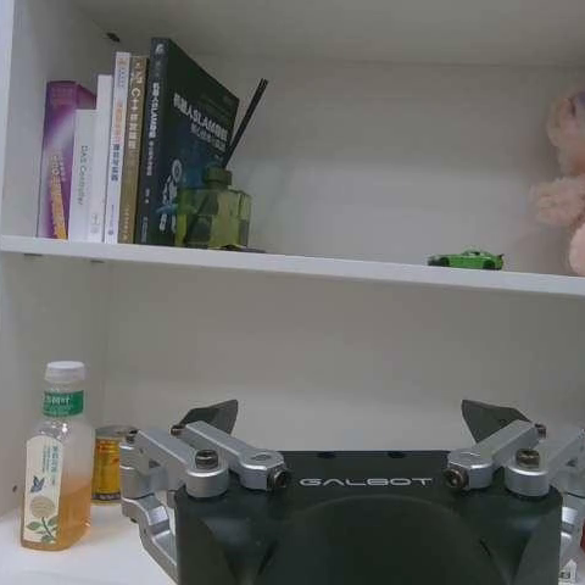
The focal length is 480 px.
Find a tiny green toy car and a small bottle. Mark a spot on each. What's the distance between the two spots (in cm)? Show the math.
Tiny green toy car: pixel (472, 258), depth ~ 53.1 cm
Small bottle: pixel (60, 445), depth ~ 51.8 cm
Offset in the image plane ~ 49.5 cm
Depth offset = 53.1 - 51.8 = 1.3 cm
Straight-line distance = sqrt(offset in the image plane**2 + depth offset**2) = sqrt(49.5**2 + 1.3**2) = 49.5 cm
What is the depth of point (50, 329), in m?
0.65
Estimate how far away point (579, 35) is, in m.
0.62
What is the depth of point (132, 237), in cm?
58.7
